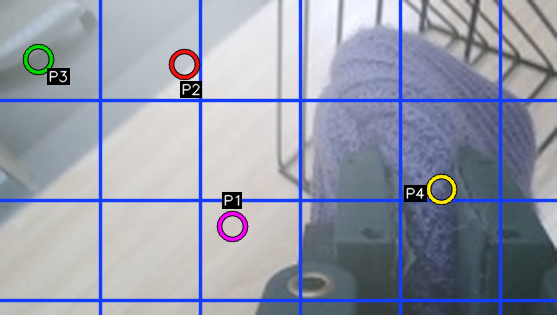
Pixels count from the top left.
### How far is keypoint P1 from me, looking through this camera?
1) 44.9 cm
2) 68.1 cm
1)

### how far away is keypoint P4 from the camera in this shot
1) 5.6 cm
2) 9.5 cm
2)

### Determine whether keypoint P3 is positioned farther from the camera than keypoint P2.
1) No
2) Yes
2)

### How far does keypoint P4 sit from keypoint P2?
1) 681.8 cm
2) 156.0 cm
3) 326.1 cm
2)

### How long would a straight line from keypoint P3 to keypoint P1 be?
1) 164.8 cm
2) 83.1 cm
1)

